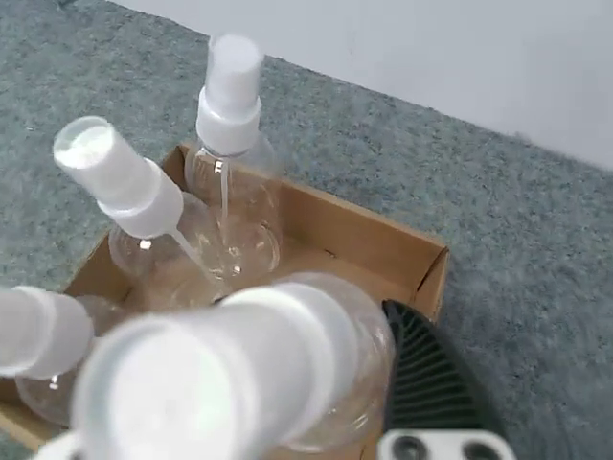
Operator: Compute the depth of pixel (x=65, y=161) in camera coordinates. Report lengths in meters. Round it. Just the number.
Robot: 0.12
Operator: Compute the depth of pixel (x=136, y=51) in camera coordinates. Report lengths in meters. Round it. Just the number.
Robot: 0.36
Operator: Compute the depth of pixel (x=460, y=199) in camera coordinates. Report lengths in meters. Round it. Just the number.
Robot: 0.30
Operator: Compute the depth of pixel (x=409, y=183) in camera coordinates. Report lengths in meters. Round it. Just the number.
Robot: 0.31
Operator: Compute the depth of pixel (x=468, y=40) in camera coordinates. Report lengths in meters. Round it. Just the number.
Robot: 0.28
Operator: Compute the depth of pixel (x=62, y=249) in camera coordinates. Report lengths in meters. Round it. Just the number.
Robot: 0.27
